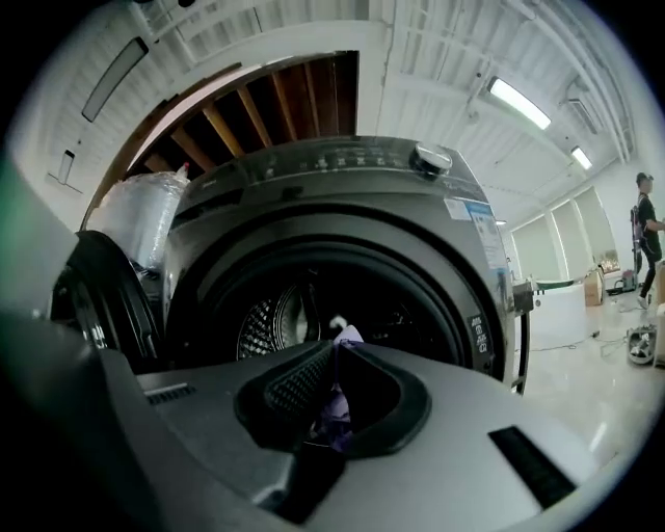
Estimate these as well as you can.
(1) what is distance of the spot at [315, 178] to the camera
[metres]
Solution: 0.186 metres
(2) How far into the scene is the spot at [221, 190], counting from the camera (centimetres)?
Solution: 20.1 centimetres
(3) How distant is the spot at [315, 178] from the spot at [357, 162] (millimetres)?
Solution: 63 millimetres
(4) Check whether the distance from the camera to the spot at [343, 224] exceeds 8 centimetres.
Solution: yes
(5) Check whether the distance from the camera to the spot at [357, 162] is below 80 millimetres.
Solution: no
